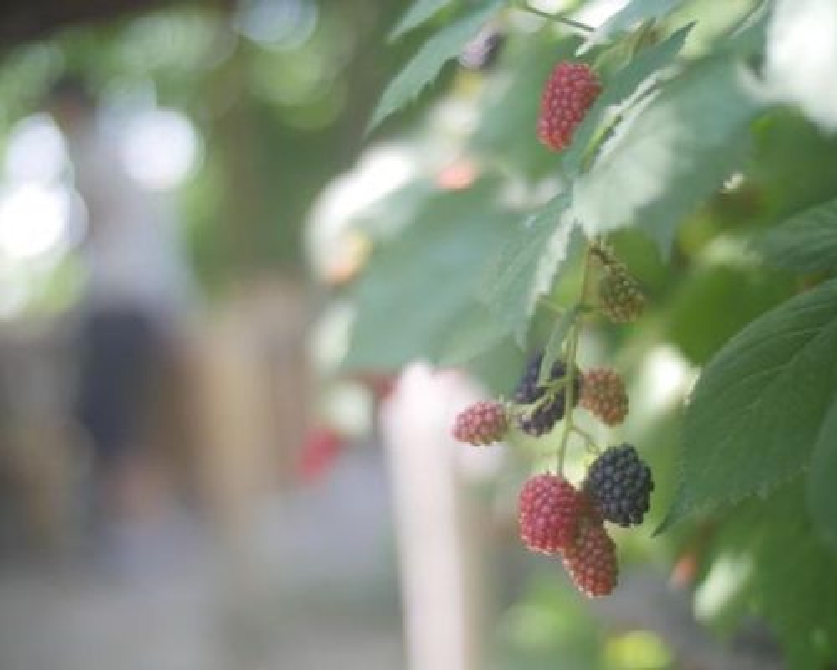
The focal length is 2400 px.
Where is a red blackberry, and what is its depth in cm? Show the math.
Position in the image: (566, 103)
Endpoints: (548, 146), (581, 64)
Size in the image = sqrt((581 - 548)^2 + (146 - 64)^2) = 88 px
Actual size: about 2.3 cm
Distance = focal length * actual size / size in the image = 2400 * 2.3 / 88 = 62.7 cm
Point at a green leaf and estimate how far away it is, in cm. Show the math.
Position in the image: (668, 154)
Endpoints: (588, 233), (744, 81)
Size in the image = sqrt((744 - 588)^2 + (233 - 81)^2) = 218 px
Actual size: about 4.9 cm
Distance = focal length * actual size / size in the image = 2400 * 4.9 / 218 = 53.9 cm
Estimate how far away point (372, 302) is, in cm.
91.4
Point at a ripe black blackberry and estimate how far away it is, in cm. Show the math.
Position in the image: (620, 484)
Endpoints: (613, 448), (626, 525)
Size in the image = sqrt((626 - 613)^2 + (525 - 448)^2) = 78 px
Actual size: about 2.1 cm
Distance = focal length * actual size / size in the image = 2400 * 2.1 / 78 = 64.6 cm
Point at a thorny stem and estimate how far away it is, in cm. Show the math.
Position in the image: (573, 369)
Endpoints: (559, 474), (588, 245)
Size in the image = sqrt((588 - 559)^2 + (474 - 245)^2) = 231 px
Actual size: about 6.2 cm
Distance = focal length * actual size / size in the image = 2400 * 6.2 / 231 = 64.4 cm
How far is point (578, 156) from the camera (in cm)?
57.2
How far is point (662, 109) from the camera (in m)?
0.55
